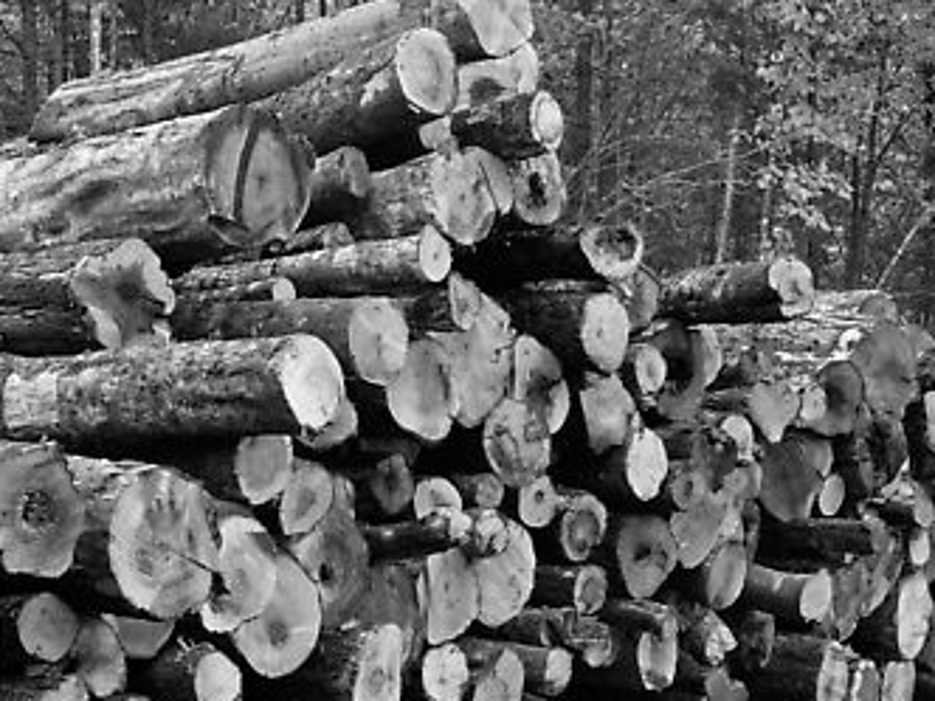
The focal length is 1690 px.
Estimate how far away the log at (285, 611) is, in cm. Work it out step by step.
Edges: (310, 578), (253, 674)
True size ≈ 28.5 cm
Apparent size = sqrt((310 - 253)^2 + (674 - 578)^2) = 112 px
Depth = focal length * true size / apparent size = 1690 * 28.5 / 112 = 430.0 cm
